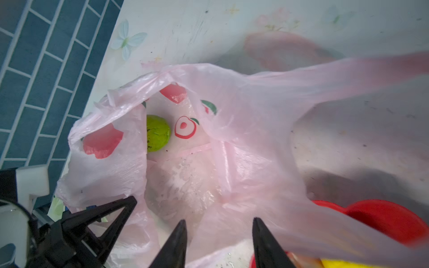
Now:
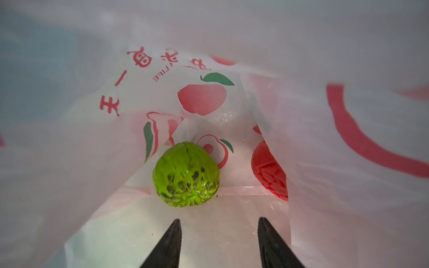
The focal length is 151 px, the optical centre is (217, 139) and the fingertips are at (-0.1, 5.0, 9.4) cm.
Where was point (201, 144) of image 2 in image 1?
[179, 122]
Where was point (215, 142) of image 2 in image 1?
[188, 120]
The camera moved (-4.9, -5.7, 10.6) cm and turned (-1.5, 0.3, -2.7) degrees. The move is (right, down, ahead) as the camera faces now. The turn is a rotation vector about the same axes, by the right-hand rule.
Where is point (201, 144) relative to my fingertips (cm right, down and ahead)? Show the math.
Same point in image 1: (179, 122)
Lens distortion: small
Corrected for the turn = (179, 122) rotated by (1.5, -0.3, 2.7) degrees = (179, 116)
Shift in y = 116 - 144 = -28 px
Pixels from centre = 116 - 139 = -23 px
Depth = (focal length × move down - pixels from centre × move ahead) / shift = (151 × (-5.7) - (-23) × 10.6) / (-28) = (-860.7 - (-243.8)) / (-28) = -616.9 / (-28) = 22.0 cm
Right of the camera = (x - centre x) × depth / focal length = (201 - 217) × 22.0 / 151 = -2.3 cm
Down from the camera = (y - centre y) × depth / focal length = (144 - 139) × 22.0 / 151 = 0.7 cm
Offset = (right, down, depth) - fingertips = (-2.3, 0.7, 22.0) - (-0.1, 5.0, 9.4) = (-2.2, -4.3, 12.6) cm
Would closing now pinch that exact spot? no
